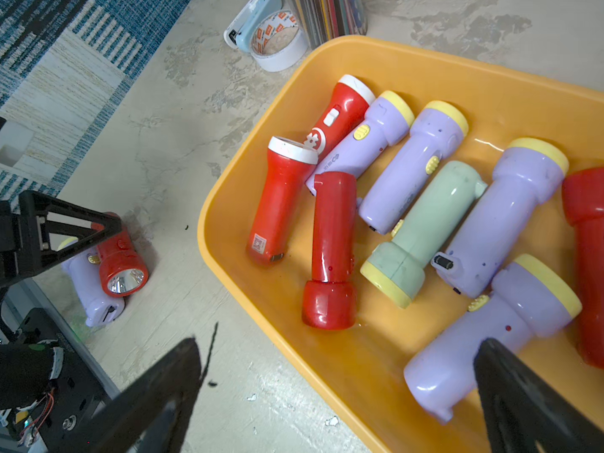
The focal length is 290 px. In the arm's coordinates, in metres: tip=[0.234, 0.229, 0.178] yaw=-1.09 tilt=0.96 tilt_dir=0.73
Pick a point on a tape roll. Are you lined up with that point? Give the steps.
Tape roll: at (277, 61)
Spot straight below the gripper: (407, 352)
Offset right in the image ≈ -0.145 m
Offset up in the image ≈ 0.346 m
Image right, in the arm's axes = (cos(yaw), sin(yaw)) = (cos(-1.09), sin(-1.09)) = (0.462, -0.887)
Image up, in the arm's axes = (-sin(yaw), cos(yaw)) = (0.887, 0.462)
Move = offset right × image right + offset up × image up = -0.145 × (0.462, -0.887) + 0.346 × (0.887, 0.462) = (0.240, 0.288) m
New position = tip + move = (0.234, 0.229) + (0.240, 0.288) = (0.474, 0.517) m
Length of the move = √(0.240² + 0.288²) = 0.375 m
Lined up (within 0.02 m)? 0.375 ≥ 0.02, so no
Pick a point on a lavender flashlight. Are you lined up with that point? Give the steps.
Lavender flashlight: at (438, 131)
Spot straight below the gripper: (407, 352)
Offset right in the image ≈ 0.048 m
Offset up in the image ≈ 0.160 m
Image right, in the arm's axes = (cos(yaw), sin(yaw)) = (cos(-1.09), sin(-1.09)) = (0.462, -0.887)
Image up, in the arm's axes = (-sin(yaw), cos(yaw)) = (0.887, 0.462)
Move = offset right × image right + offset up × image up = 0.048 × (0.462, -0.887) + 0.160 × (0.887, 0.462) = (0.164, 0.031) m
New position = tip + move = (0.234, 0.229) + (0.164, 0.031) = (0.398, 0.260) m
Length of the move = √(0.164² + 0.031²) = 0.167 m
Lined up (within 0.02 m)? 0.167 ≥ 0.02, so no
